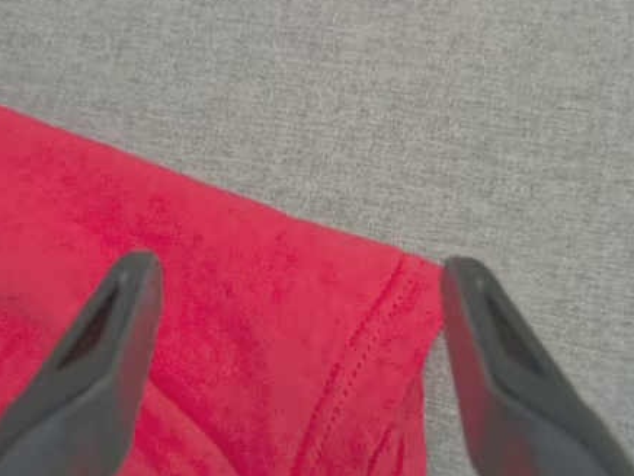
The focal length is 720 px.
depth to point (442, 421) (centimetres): 18.5
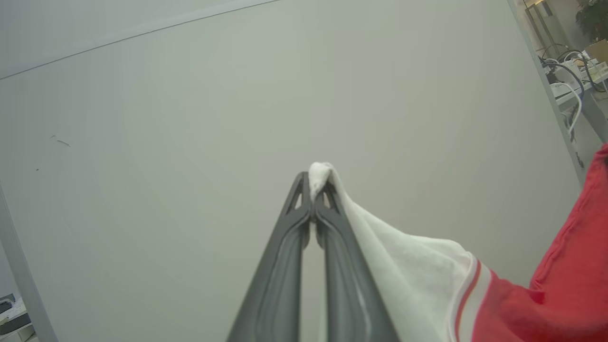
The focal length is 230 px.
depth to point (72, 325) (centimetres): 38.3
